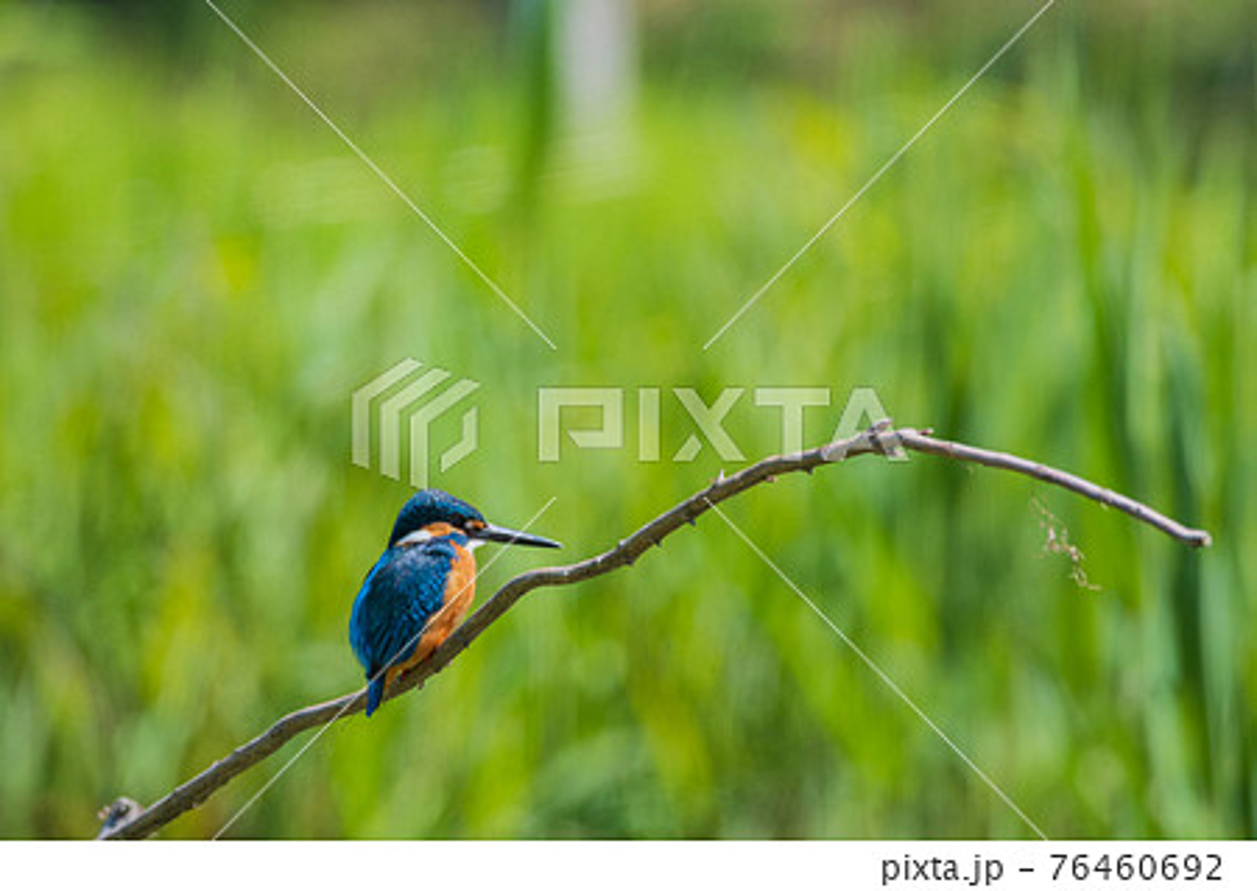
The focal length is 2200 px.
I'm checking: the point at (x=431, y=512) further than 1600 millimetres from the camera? No
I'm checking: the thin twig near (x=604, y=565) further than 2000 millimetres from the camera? No
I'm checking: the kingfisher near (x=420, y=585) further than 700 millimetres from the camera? Yes
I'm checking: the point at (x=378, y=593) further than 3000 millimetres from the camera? No
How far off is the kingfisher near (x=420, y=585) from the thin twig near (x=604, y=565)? 210 millimetres
